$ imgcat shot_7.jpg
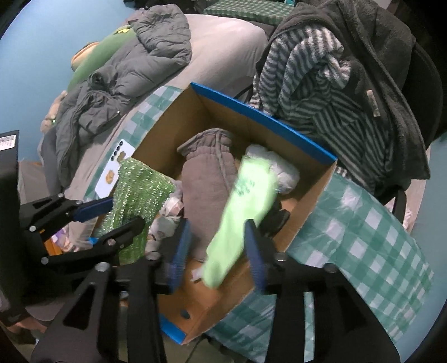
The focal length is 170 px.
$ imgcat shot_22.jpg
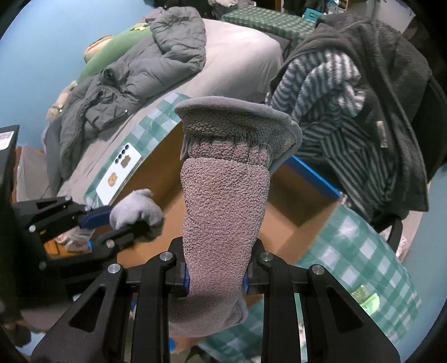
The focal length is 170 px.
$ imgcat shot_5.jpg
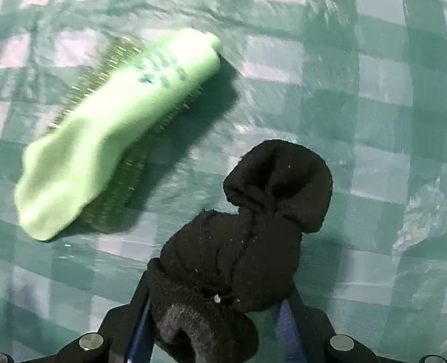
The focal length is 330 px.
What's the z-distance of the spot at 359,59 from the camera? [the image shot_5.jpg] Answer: Roughly 7.0 inches
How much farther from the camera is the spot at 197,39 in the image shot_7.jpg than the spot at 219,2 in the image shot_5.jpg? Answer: 22.2 inches
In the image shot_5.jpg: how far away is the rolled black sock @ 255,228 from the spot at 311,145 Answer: Roughly 3.5 inches
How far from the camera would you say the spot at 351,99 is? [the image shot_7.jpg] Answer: Roughly 11.2 inches
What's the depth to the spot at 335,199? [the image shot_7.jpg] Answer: Roughly 9.3 inches
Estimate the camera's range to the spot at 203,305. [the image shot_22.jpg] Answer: Roughly 2.7 inches
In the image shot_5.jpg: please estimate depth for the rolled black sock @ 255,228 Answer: Roughly 4.1 inches
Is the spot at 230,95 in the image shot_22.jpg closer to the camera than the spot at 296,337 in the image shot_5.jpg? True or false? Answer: False
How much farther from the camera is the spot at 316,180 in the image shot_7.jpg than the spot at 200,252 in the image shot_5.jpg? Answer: 4.0 inches
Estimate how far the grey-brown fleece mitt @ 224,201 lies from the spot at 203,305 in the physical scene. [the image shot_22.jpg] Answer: Roughly 2.1 inches
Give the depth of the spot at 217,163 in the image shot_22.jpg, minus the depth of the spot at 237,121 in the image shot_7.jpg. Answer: -6.9 inches
